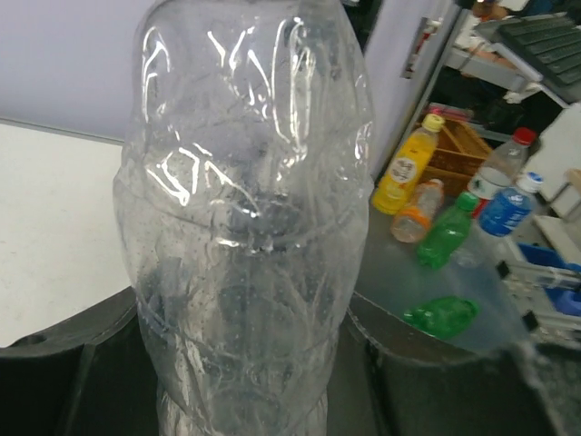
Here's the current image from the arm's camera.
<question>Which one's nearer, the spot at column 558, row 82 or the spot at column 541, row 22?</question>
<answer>The nearer one is the spot at column 558, row 82.</answer>
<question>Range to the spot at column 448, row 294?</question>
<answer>Roughly 0.723 metres from the viewpoint.</answer>
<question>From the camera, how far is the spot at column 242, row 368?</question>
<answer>Around 0.086 metres.</answer>
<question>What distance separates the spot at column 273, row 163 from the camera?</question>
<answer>I'd estimate 0.085 metres.</answer>
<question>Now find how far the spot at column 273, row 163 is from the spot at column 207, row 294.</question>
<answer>Looks like 0.032 metres.</answer>
